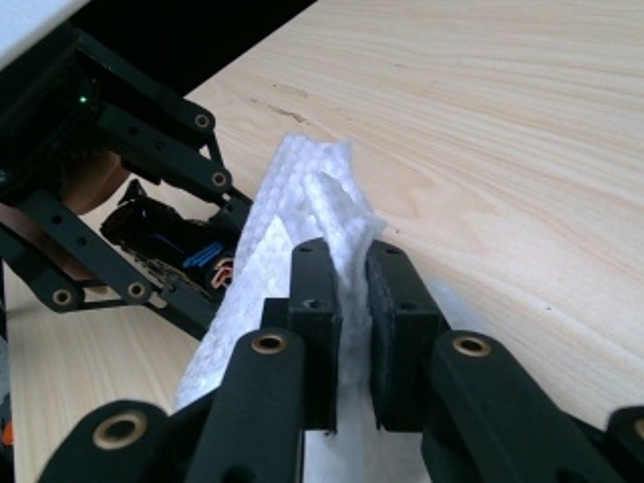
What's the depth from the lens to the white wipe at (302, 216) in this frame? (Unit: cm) ~13.2 centimetres
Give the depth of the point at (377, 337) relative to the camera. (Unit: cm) ~8.6 centimetres
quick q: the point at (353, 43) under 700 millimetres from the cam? yes
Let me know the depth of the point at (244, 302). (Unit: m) ~0.120 metres
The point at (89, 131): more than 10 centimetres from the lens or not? yes
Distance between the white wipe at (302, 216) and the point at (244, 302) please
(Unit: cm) ~3.2 centimetres
